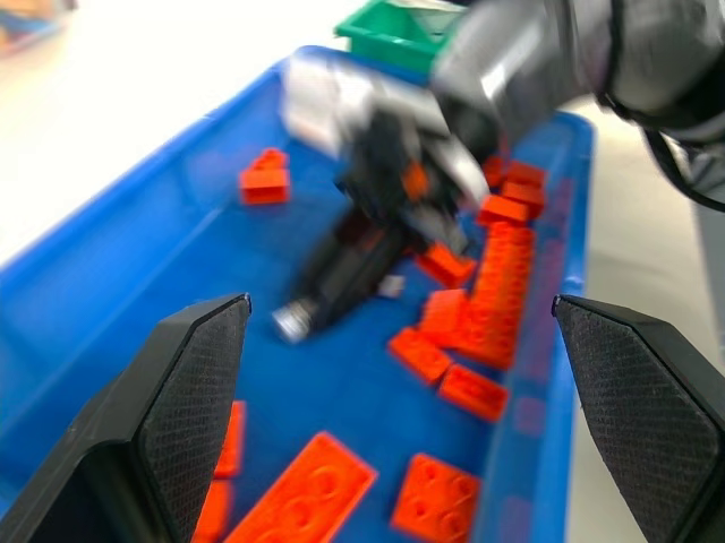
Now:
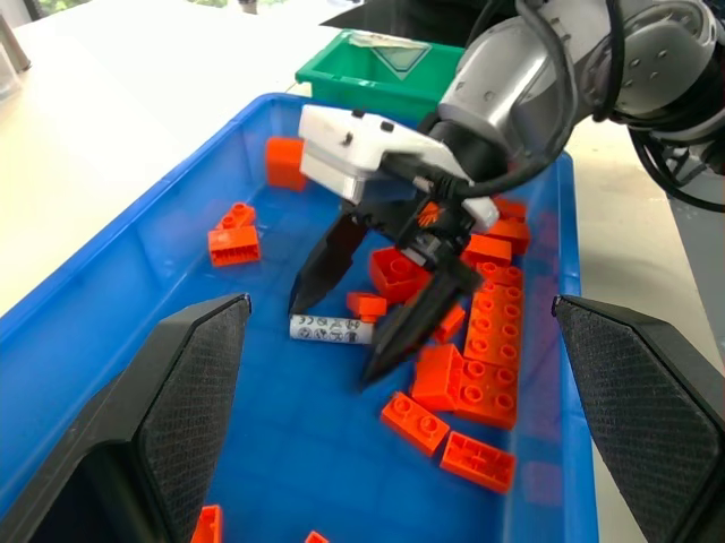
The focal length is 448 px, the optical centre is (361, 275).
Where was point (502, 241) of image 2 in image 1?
[519, 204]
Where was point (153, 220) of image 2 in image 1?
[194, 152]
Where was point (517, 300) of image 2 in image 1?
[526, 257]
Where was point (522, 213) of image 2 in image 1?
[540, 180]
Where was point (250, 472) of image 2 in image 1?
[269, 383]
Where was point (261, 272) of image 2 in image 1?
[288, 212]
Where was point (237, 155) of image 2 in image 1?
[273, 101]
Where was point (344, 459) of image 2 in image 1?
[353, 380]
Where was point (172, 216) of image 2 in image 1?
[211, 151]
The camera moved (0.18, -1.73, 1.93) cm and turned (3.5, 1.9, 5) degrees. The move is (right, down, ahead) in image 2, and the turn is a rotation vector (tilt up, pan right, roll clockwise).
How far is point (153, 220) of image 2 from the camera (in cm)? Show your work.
Match in image 1: (194, 152)
Lens distortion: small
With the camera's turn undone = (194, 152) rotated by (-3.5, -1.9, -5) degrees = (170, 195)
Shift in y = 195 − 220 = -25 px
Pixels from centre = 195 − 275 = -80 px
Depth = (focal length × move down − pixels from centre × move ahead) / shift = (448 × (-1.73) − (-80) × 1.93) / (-25) = (-775.04 − (-154.4)) / (-25) = -620.64 / (-25) = 24.8 cm
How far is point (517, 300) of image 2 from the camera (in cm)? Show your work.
Match in image 1: (526, 257)
Lens distortion: small
With the camera's turn undone = (526, 257) rotated by (-3.5, -1.9, -5) degrees = (508, 271)
Shift in y = 271 − 300 = -29 px
Pixels from centre = 271 − 275 = -4 px
Depth = (focal length × move down − pixels from centre × move ahead) / shift = (448 × (-1.73) − (-4) × 1.93) / (-29) = (-775.04 − (-7.72)) / (-29) = -767.32 / (-29) = 26.5 cm
